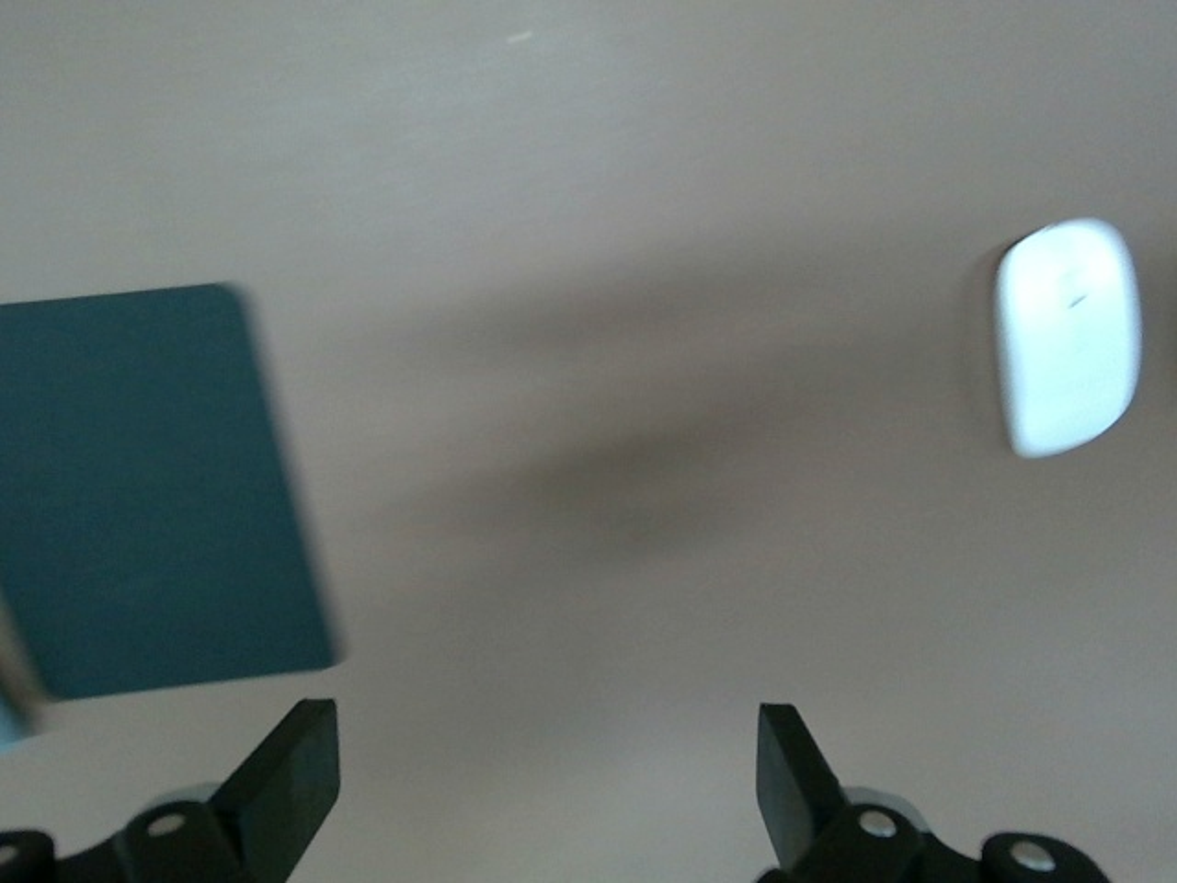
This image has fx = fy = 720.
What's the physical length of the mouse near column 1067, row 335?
11.2 centimetres
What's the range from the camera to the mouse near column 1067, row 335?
33.2 centimetres
